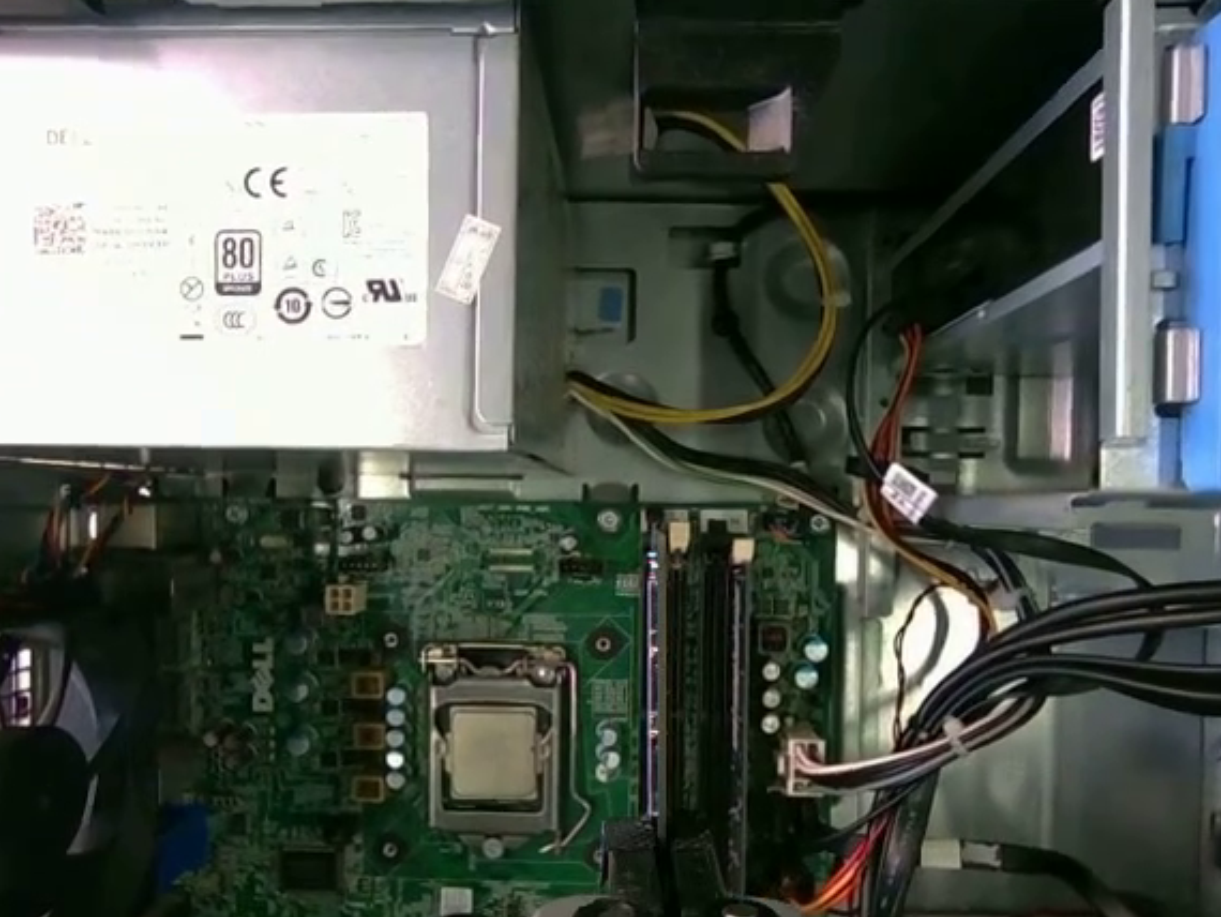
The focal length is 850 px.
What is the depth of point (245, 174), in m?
0.155
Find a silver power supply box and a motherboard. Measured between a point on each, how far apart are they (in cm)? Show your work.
Silver power supply box: pixel (219, 228), depth: about 15.6 cm
Motherboard: pixel (433, 688), depth: about 29.2 cm
Difference across the image: about 11.2 cm
Depth difference = 29.2 - 15.6 = 13.6 cm
Distance = sqrt(difference across the image^2 + depth difference^2) = sqrt(11.2^2 + 13.6^2) = 17.6 cm
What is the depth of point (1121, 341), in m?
0.144
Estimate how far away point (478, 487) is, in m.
0.300
